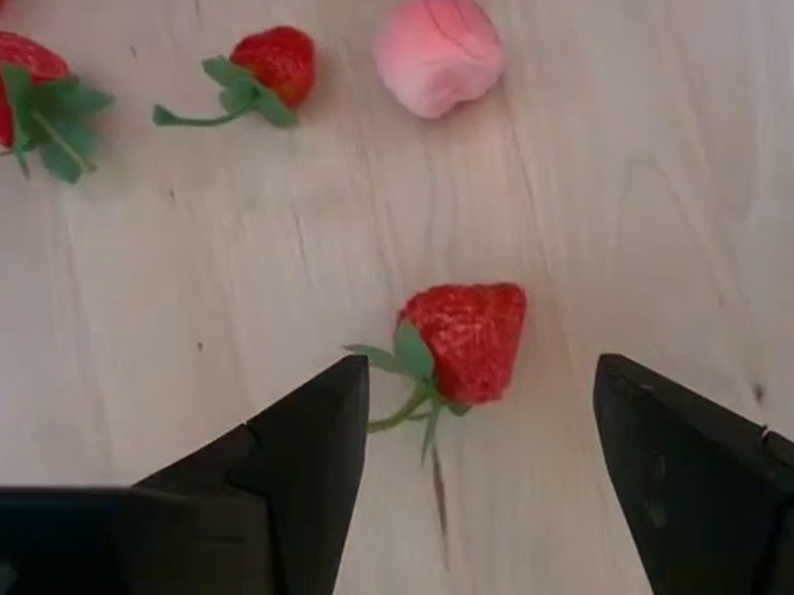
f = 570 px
Say the depth of the red strawberry at x=463, y=338. -> 131 millimeters from the camera.
